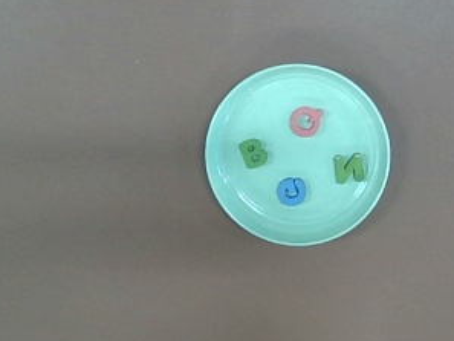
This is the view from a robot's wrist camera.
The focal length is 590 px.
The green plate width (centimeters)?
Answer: ~19.8 centimeters.
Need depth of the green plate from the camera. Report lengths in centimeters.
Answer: ~65.1 centimeters.
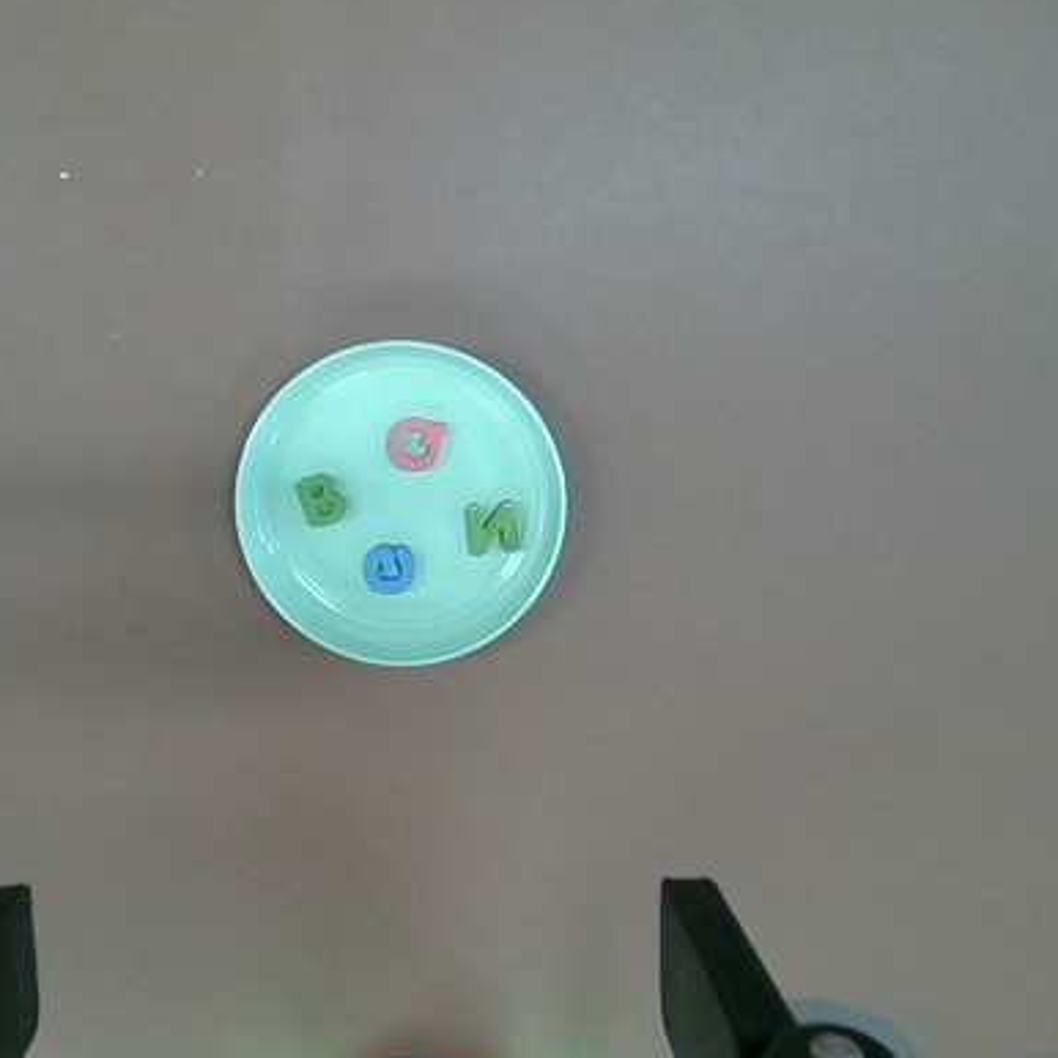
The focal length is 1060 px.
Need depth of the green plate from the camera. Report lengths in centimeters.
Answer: ~65.5 centimeters.
